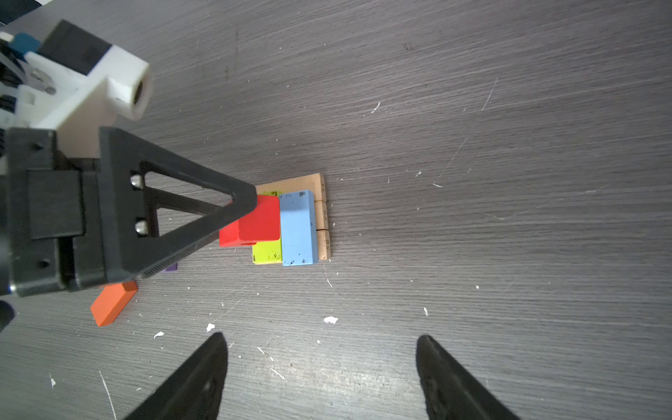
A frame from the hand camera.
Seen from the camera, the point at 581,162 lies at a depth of 16.8 centimetres.
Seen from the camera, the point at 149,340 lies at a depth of 28.6 centimetres.
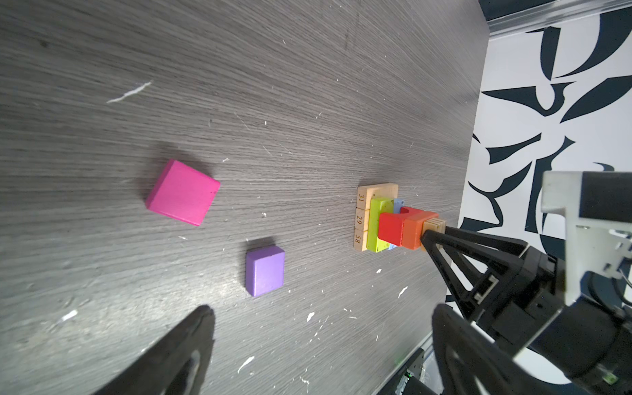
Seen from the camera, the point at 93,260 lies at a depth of 12.7 centimetres.
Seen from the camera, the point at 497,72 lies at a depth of 57.5 centimetres.
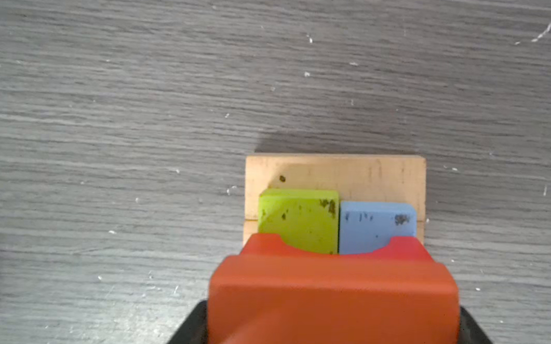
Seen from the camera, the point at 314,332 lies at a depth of 8.7 centimetres.
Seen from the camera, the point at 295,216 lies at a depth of 13.2 centimetres.
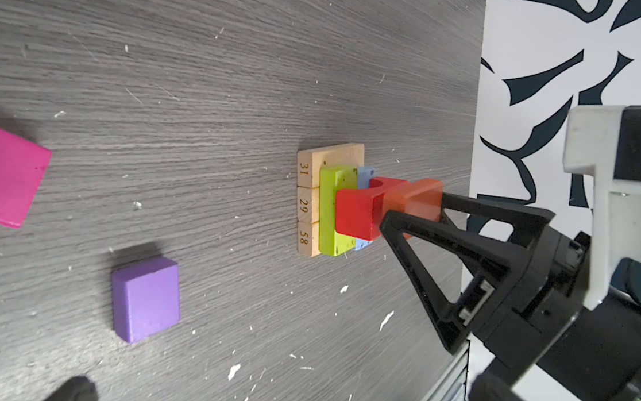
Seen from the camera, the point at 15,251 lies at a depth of 14.3 centimetres.
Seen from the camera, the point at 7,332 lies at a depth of 14.4 centimetres.
